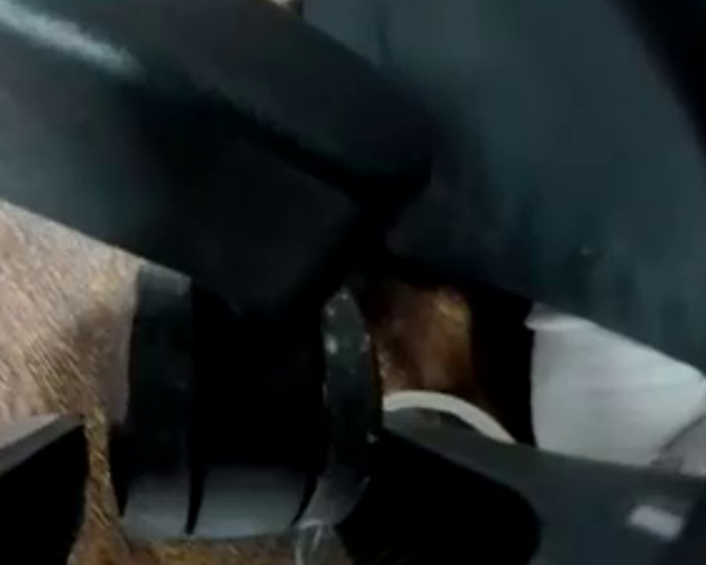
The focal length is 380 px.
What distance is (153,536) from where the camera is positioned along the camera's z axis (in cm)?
8.2

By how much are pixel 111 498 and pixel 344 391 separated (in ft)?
0.267

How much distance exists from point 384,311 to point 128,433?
116 millimetres

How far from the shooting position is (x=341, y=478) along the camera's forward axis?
3.00 inches

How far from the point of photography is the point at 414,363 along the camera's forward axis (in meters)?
0.160

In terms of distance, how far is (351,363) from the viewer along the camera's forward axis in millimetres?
76

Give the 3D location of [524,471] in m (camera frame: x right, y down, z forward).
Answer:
(0.030, 0.031, 0.063)

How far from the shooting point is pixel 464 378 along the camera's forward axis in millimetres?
169

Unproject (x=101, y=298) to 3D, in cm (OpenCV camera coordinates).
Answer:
(-8.2, 0.8, 10.7)

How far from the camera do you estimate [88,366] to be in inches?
3.87

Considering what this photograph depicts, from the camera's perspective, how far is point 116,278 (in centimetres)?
11.2

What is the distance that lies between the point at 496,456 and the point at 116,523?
0.334 ft

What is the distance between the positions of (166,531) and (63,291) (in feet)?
0.272

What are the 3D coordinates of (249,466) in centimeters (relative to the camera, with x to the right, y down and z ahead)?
(-1.9, 3.9, 7.4)

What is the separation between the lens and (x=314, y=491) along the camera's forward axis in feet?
0.243

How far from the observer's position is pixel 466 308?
184 mm

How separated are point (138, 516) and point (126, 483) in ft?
0.039
